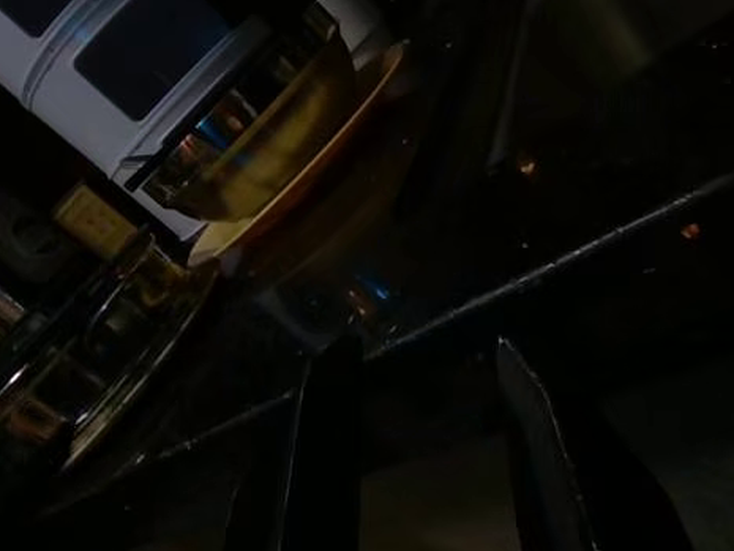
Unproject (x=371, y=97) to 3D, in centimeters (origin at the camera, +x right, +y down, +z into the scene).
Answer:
(0.2, -11.1, 39.2)

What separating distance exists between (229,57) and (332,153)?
297mm

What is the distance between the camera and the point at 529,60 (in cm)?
42.6

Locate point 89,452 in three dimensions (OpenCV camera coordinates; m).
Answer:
(-0.158, 0.100, 0.363)

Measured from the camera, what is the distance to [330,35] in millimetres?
405

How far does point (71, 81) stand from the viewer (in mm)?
594

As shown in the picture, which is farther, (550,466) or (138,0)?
(138,0)

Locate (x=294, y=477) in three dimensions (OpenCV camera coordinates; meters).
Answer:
(-0.009, 0.024, 0.075)

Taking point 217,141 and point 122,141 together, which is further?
point 122,141

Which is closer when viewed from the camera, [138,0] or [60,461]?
[60,461]

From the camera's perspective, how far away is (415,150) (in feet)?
1.066

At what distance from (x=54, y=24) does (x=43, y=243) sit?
1.432 ft

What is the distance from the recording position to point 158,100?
0.628 m

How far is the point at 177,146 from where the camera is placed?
0.394 m

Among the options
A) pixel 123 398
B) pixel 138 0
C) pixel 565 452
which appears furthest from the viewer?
pixel 138 0

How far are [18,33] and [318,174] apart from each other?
1.214 feet

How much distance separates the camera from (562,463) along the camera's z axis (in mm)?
76

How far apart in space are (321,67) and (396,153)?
0.093 m

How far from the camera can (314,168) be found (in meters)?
0.377

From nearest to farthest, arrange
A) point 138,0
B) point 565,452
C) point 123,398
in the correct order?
point 565,452 → point 123,398 → point 138,0

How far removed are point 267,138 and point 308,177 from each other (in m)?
0.036

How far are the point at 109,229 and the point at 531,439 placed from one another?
926mm

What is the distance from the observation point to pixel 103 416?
373 mm
